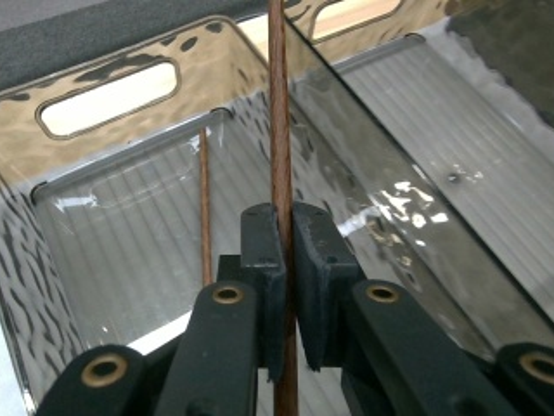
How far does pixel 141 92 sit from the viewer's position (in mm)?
226

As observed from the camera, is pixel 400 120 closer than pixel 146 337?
No

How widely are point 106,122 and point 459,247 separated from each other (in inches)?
8.27

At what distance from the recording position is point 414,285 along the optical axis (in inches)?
6.60

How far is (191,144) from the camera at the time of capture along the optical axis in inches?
10.31

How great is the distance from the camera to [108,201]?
237 mm

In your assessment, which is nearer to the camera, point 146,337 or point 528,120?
point 146,337

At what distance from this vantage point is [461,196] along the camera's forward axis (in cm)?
26.0

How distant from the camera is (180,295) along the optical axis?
21.4 cm

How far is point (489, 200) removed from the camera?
0.857 feet

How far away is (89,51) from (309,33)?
1.228 m

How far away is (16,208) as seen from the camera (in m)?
0.199

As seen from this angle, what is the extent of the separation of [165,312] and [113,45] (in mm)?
1290

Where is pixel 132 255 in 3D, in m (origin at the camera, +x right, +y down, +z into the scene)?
(-0.088, 0.029, 0.223)

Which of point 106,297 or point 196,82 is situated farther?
point 196,82

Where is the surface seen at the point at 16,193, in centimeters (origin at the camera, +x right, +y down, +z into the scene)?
(-15.5, -0.9, 21.3)
